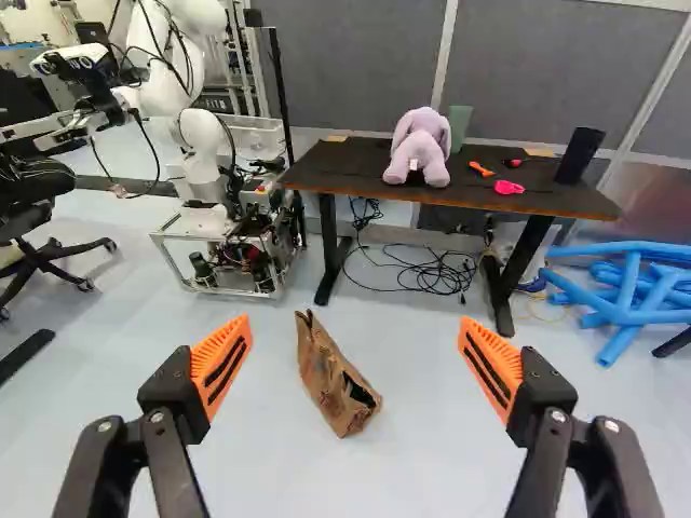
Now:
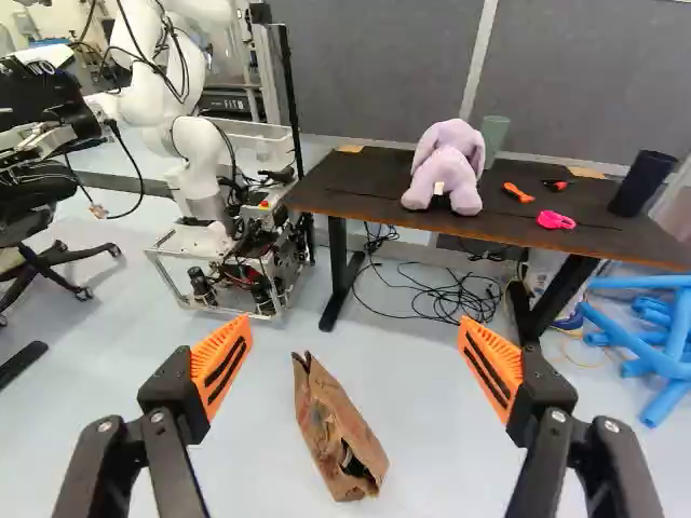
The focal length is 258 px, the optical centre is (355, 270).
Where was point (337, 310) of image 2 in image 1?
[330, 287]
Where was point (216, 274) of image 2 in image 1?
[215, 259]
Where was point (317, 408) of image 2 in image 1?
[321, 354]
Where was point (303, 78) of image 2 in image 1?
[289, 75]
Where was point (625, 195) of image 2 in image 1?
[566, 165]
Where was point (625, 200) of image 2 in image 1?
[566, 169]
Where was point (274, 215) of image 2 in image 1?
[270, 198]
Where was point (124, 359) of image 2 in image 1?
[133, 340]
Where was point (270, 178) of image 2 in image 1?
[263, 168]
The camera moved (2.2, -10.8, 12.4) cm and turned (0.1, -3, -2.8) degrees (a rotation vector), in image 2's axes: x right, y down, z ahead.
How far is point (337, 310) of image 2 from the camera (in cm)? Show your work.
Same point in image 1: (330, 287)
Lens distortion: small
With the camera's turn undone = (330, 287) rotated by (-0.1, 3, 2.8) degrees = (343, 286)
Parallax in y = 286 - 310 = -24 px
Pixels from centre = 286 - 270 = 16 px
Depth = (focal length × move down - pixels from centre × move ahead) / parallax = (258 × (-10.8) - 16 × 12.4) / (-24) = (-2786.4 - 198.4) / (-24) = -2984.8 / (-24) = 124.4 cm
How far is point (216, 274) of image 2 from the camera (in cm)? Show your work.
Same point in image 1: (215, 259)
Lens distortion: small
With the camera's turn undone = (215, 259) rotated by (-0.1, 3, 2.8) degrees = (233, 253)
Parallax in y = 253 - 274 = -21 px
Pixels from centre = 253 - 270 = -17 px
Depth = (focal length × move down - pixels from centre × move ahead) / parallax = (258 × (-10.8) - (-17) × 12.4) / (-21) = (-2786.4 - (-210.8)) / (-21) = -2575.6 / (-21) = 122.6 cm
